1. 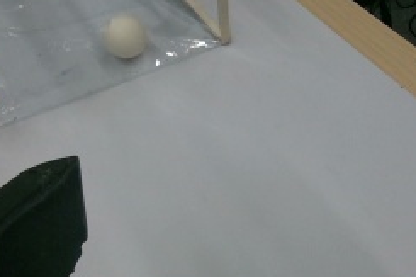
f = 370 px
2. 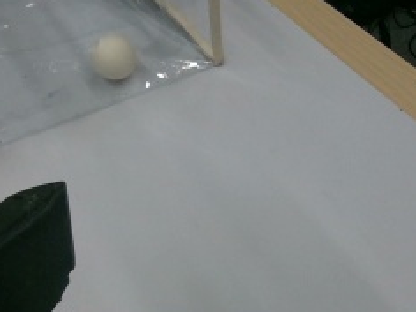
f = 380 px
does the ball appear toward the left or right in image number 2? Left
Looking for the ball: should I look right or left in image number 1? Left
